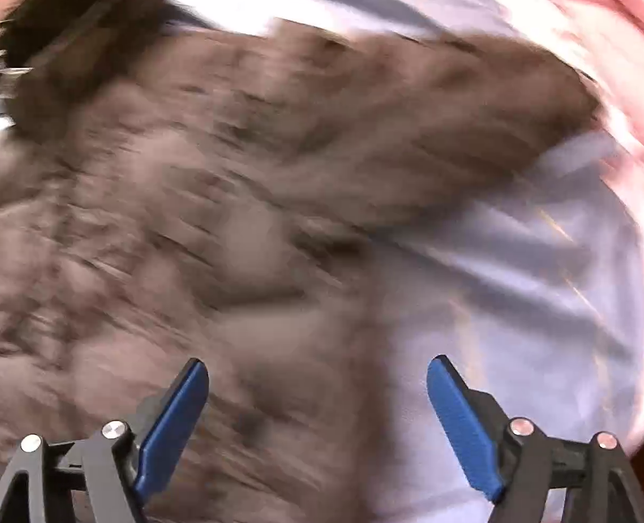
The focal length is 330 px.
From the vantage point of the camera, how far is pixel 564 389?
211mm

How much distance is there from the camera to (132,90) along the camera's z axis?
0.880 feet

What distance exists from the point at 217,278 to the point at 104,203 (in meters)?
0.13

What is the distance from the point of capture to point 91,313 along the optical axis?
221 mm

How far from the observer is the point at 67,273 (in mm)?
223

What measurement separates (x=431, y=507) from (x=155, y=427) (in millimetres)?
235

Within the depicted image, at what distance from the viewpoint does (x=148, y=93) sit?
0.26 m

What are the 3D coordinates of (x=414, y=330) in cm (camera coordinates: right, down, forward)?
(7.0, 5.1, 23.9)

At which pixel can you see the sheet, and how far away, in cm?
[529,268], 23.3 cm

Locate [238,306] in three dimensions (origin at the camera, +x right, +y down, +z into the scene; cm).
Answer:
(-5.8, 3.1, 22.5)

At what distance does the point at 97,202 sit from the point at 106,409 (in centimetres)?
17.3

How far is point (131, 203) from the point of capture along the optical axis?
23.4 centimetres

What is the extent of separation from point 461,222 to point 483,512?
23.7 cm

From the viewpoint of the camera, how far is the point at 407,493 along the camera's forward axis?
0.20 meters

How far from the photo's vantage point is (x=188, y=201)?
0.23 meters

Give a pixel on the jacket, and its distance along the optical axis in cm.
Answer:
(163, 224), 22.9 cm
